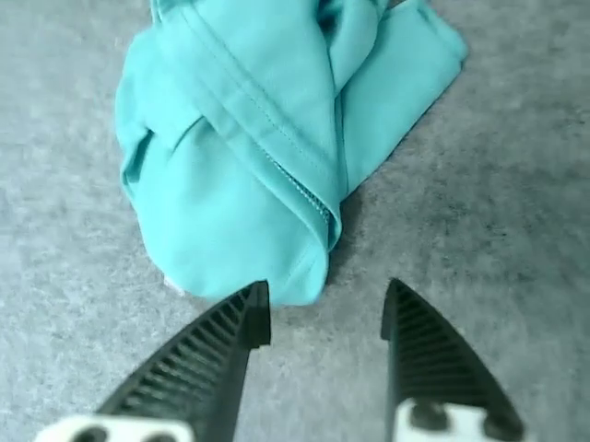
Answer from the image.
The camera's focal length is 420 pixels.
Tell me how far into the scene the bunched teal fabric shirt located at (250,157) sits, measured from the camera.
Options: 2.3cm | 9.4cm | 4.6cm | 19.1cm
Answer:
19.1cm
Which object, point (58,122) or point (196,157), has more distance to the camera?
Options: point (58,122) | point (196,157)
Answer:
point (58,122)
Give me the depth of point (277,405).
Options: 83.6cm | 42.9cm | 22.0cm | 11.3cm
Answer:
22.0cm
Any idea how far the bunched teal fabric shirt located at (250,157) is from point (259,371)?
Options: 11.5cm | 5.3cm
Answer:
11.5cm
From this vantage point, how far off is point (259,371)?
Options: 22.3cm | 12.2cm
Answer:
22.3cm
Distance from point (277,405) to point (58,122)?
Options: 11.8cm | 6.2cm | 42.4cm | 22.4cm
Answer:
22.4cm
Depth to point (147,415), please.
Options: 15.4cm | 8.0cm
Answer:
8.0cm
